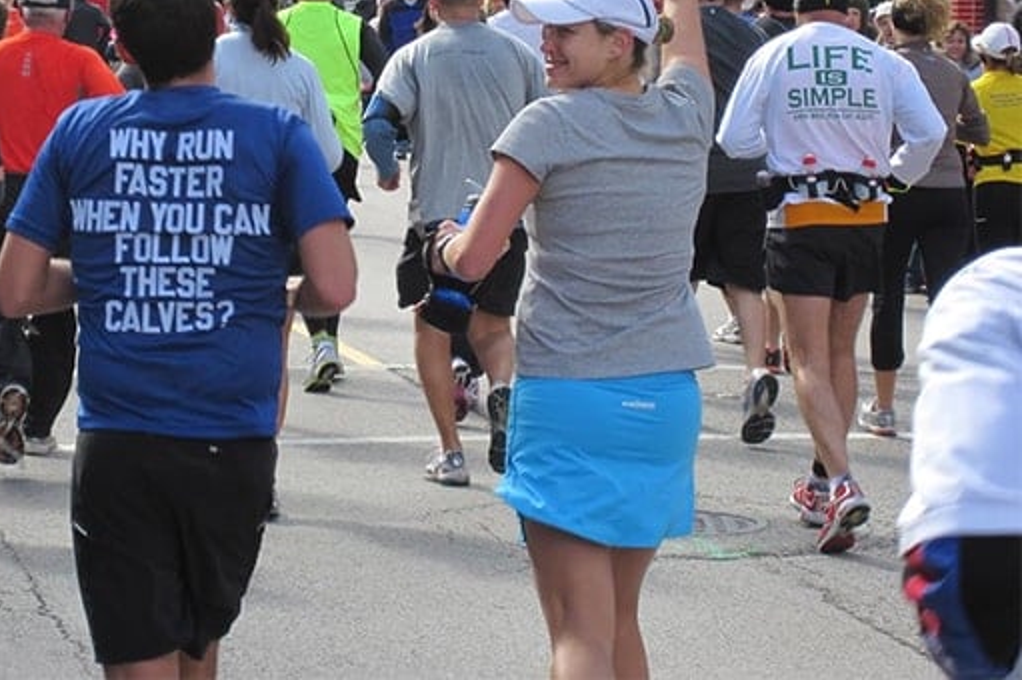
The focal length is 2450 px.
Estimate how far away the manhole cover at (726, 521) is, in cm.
894.5
